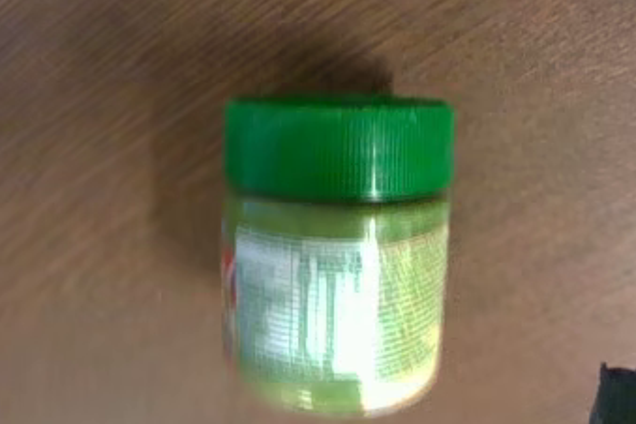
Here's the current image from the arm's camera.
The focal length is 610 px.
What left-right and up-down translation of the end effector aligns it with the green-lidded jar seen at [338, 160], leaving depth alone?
right 1.5 cm, up 1.3 cm
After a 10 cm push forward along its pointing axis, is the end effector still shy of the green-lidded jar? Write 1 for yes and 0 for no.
0
